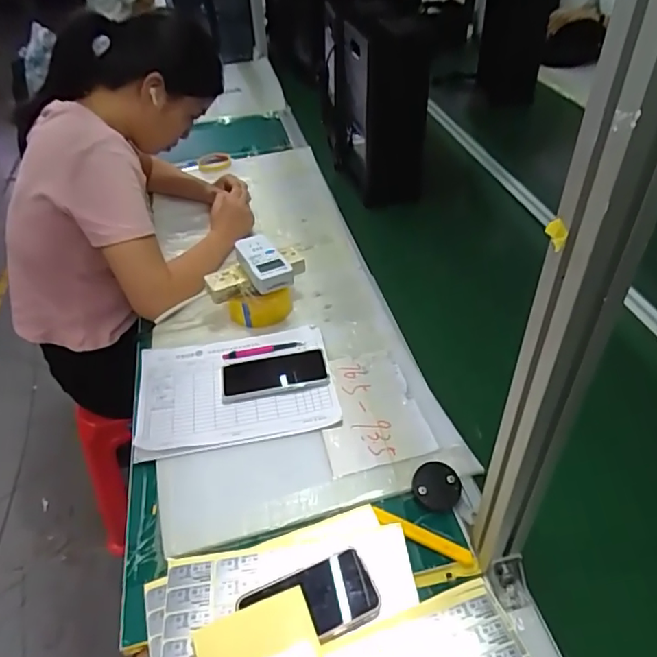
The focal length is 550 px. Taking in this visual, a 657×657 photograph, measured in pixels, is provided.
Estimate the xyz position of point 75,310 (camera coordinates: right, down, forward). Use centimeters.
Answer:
(-49.4, -3.6, 106.6)

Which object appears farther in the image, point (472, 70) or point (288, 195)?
point (472, 70)

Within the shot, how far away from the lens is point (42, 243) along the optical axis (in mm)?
966

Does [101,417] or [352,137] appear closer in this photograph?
[101,417]

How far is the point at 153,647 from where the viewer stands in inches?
22.75

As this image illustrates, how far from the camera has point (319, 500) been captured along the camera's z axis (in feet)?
2.268

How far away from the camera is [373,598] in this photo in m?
0.601

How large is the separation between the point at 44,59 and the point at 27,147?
167.9 cm

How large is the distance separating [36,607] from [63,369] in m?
0.635

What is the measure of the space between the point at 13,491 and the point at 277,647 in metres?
1.425

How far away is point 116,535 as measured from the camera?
141.8 cm

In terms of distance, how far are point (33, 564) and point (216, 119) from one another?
135.3 cm

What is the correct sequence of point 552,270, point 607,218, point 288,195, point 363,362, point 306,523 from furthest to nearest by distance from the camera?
1. point 288,195
2. point 363,362
3. point 306,523
4. point 552,270
5. point 607,218

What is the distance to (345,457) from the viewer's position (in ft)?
2.403

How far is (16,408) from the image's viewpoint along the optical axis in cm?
191.1

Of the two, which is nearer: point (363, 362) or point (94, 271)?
point (363, 362)

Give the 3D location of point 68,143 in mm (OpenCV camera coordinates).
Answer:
(-433, -307, 907)

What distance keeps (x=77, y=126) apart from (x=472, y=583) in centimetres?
89.7

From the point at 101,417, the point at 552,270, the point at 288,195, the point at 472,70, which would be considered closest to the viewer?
the point at 552,270

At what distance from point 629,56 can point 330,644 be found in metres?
0.572

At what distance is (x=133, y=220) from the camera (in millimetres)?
908

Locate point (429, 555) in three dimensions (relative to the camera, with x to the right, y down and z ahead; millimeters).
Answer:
(117, 263, 632)

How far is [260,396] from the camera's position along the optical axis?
0.818 metres
